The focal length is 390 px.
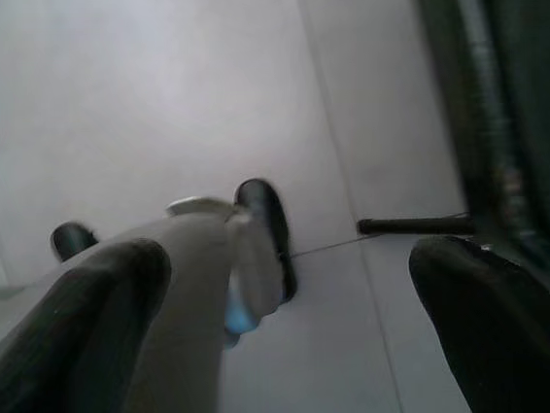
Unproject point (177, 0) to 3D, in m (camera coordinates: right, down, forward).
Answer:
(-0.144, -0.303, 0.576)

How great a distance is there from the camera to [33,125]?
24.18 inches

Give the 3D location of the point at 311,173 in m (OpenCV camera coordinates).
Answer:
(0.055, -0.050, 0.596)

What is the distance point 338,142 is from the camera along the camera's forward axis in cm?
58.2

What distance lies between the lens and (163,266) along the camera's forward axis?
106 millimetres

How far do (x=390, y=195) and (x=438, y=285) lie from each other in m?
0.51

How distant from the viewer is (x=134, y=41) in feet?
1.92

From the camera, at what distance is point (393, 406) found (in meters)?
0.63

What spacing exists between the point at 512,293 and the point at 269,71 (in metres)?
0.56

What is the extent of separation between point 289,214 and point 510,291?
0.54 metres

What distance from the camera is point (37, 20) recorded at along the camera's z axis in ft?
1.93

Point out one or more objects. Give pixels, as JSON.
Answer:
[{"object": "dark rod", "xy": [413, 225]}]

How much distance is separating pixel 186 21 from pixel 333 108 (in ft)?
0.83

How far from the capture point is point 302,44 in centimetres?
57.0

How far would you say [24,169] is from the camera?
626 millimetres
